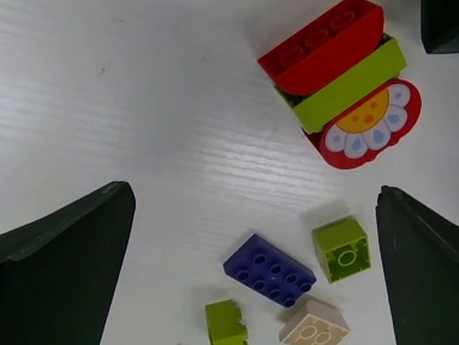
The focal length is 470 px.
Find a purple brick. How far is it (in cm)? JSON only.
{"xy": [258, 266], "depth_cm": 31.0}
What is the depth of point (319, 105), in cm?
24.1
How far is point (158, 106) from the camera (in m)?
0.249
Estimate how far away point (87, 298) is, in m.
0.115
